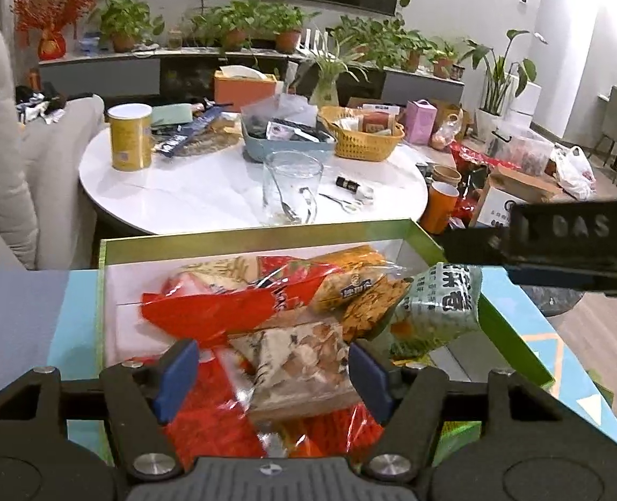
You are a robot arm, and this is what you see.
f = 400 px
Q: What's the z-distance of pixel (452,123) from the camera? Use centimeters.
A: Around 237.8 centimeters
Q: How long would a straight line from pixel (416,190) to pixel (390,188) be? Use centimeters.
A: Around 6.6 centimeters
Q: What is the distance between the camera and pixel (195,419)? Use centimeters.
A: Around 18.4 centimeters
Q: Please compare pixel (76,77) and pixel (118,443) and say which is nearer to the camera.
A: Pixel (118,443)
Q: What's the distance to pixel (390,188) from the camera position? Use centimeters.
A: Around 81.6 centimeters
Q: Please estimate how far pixel (76,77) lies from pixel (12,124). Use centimeters.
A: Around 178.2 centimeters
